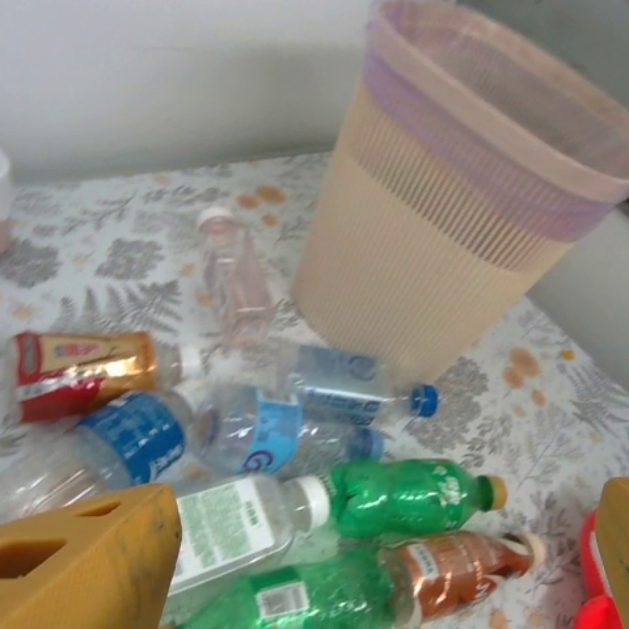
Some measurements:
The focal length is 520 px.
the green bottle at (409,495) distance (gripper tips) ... 33.2 cm
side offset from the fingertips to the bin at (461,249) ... right 6.1 cm
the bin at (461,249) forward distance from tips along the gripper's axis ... 32.0 cm
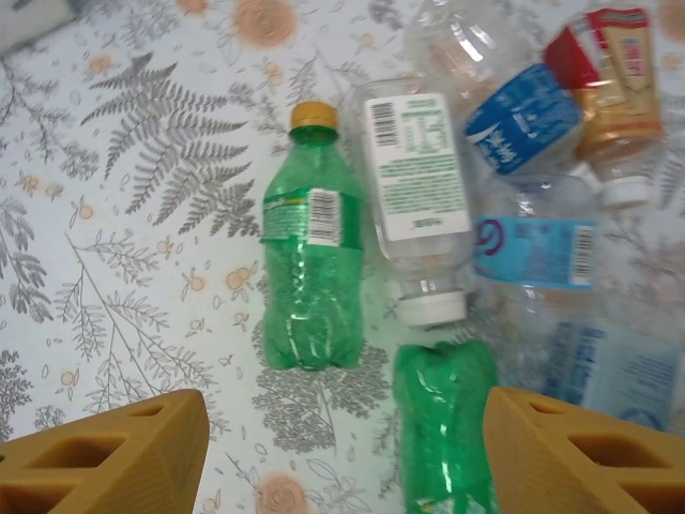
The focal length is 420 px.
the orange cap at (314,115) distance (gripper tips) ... 20.2 cm
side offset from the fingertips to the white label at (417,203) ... right 4.5 cm
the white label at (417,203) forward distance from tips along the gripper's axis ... 17.6 cm
